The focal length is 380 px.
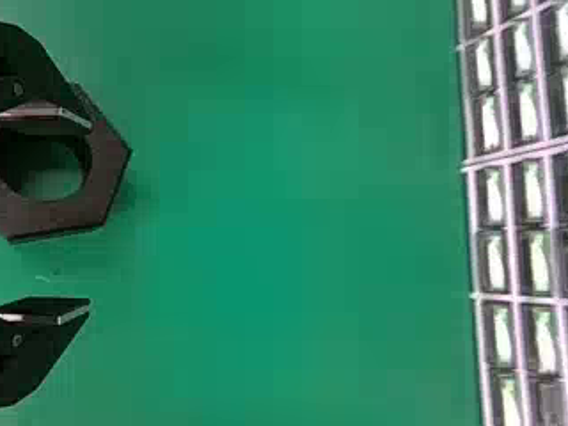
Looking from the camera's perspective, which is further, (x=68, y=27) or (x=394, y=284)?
(x=394, y=284)

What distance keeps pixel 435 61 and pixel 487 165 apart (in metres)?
0.150

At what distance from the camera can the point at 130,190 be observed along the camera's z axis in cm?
33.4

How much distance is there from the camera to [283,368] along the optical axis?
1.220ft

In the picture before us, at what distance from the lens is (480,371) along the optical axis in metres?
0.477

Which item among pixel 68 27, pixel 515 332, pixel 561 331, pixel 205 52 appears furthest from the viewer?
pixel 515 332

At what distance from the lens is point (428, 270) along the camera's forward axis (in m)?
0.464

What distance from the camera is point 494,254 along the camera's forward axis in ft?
1.547

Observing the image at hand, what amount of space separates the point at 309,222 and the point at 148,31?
245 mm

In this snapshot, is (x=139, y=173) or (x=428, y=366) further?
(x=428, y=366)

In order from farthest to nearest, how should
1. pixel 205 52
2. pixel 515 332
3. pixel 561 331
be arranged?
pixel 515 332, pixel 561 331, pixel 205 52

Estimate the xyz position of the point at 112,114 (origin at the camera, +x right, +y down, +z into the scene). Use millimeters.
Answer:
(-154, -88, 332)

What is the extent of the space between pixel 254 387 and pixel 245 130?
0.250 metres

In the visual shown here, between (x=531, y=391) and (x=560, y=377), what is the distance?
0.113ft

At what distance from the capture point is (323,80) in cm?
42.6

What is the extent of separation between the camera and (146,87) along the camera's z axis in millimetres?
348

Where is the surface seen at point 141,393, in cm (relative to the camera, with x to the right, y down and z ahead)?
(-12.2, 15.4, 31.6)

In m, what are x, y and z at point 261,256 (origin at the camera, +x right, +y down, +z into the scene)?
(-0.023, 0.043, 0.377)

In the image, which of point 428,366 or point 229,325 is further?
point 428,366

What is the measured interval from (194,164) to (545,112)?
38.7cm

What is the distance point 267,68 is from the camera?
401 mm

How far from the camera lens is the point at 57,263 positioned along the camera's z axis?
0.303 meters

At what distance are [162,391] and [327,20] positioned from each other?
16.39 inches
